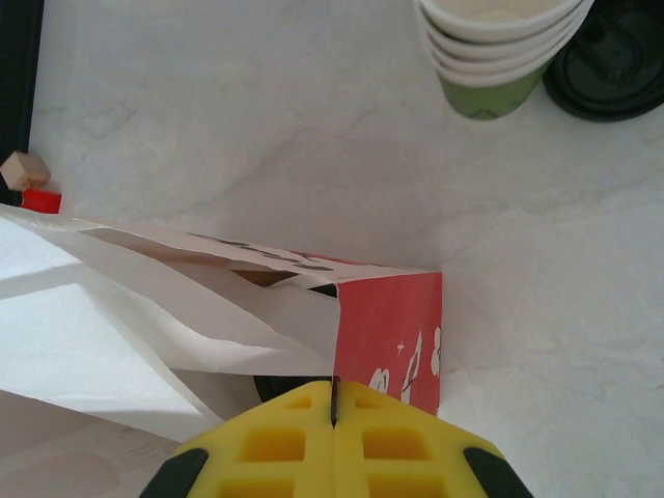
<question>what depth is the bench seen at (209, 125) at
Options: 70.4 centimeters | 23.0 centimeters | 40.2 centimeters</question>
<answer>40.2 centimeters</answer>
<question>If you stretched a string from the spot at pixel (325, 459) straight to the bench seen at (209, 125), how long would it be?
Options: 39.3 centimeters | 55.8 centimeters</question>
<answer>39.3 centimeters</answer>
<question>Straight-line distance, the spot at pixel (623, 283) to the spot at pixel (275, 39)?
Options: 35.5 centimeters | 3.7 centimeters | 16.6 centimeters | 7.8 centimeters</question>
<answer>35.5 centimeters</answer>
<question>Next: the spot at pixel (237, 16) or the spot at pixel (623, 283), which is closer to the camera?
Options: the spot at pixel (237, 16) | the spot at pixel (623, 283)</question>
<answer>the spot at pixel (623, 283)</answer>
